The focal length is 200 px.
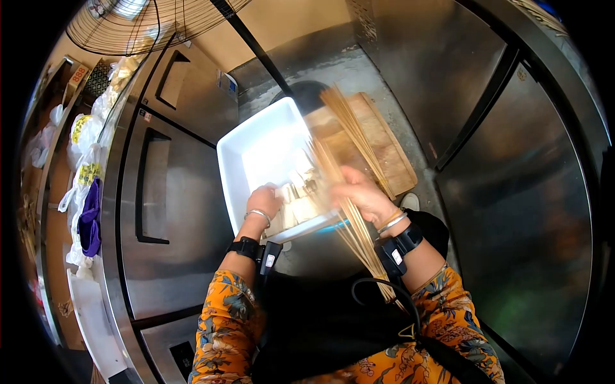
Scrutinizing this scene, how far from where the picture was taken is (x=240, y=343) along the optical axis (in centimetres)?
22.0

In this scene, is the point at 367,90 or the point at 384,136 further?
the point at 367,90

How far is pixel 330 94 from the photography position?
55.6cm

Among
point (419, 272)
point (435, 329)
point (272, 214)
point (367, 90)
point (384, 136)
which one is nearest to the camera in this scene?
point (435, 329)

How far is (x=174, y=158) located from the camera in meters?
0.475

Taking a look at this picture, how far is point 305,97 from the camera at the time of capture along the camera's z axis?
102.7 centimetres

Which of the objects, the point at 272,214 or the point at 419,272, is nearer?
the point at 419,272

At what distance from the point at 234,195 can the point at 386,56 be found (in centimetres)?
79.8

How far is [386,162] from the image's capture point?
49.0 cm

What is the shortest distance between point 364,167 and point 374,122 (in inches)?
5.43

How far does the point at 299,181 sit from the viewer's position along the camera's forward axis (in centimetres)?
44.2

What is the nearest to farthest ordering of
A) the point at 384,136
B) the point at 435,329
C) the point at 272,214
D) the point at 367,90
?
the point at 435,329, the point at 272,214, the point at 384,136, the point at 367,90

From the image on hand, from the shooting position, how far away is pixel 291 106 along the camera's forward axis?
0.489 metres

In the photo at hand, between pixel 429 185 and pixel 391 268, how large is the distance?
2.173 ft

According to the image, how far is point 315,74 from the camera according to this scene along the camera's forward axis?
3.666 ft

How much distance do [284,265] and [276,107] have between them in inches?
28.60

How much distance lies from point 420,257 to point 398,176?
0.250 m

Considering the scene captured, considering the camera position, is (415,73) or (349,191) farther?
(415,73)

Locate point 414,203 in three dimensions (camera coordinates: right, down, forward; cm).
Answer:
(41.4, 2.8, 75.1)

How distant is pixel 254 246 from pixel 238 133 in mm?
351

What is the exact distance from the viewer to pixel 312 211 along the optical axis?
457 mm

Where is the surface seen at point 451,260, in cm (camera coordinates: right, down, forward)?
(61.5, 28.8, 70.7)

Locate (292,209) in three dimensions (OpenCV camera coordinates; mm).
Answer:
(-55, 30, 466)
